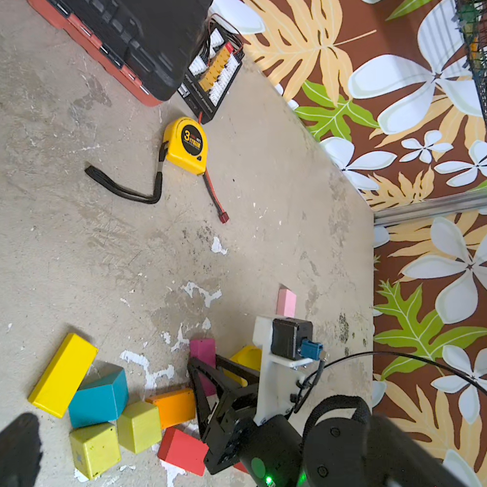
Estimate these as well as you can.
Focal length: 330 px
> If this photo were flipped vertically, top to bottom, would the orange block located at (176, 403) be on the left or right side of the yellow brick located at (52, 395)?
[A] left [B] right
[B] right
> To carry something from the yellow brick located at (52, 395) over to the orange block located at (176, 403), which direction in the camera image does the arm travel, right or left?
[A] left [B] right
[B] right
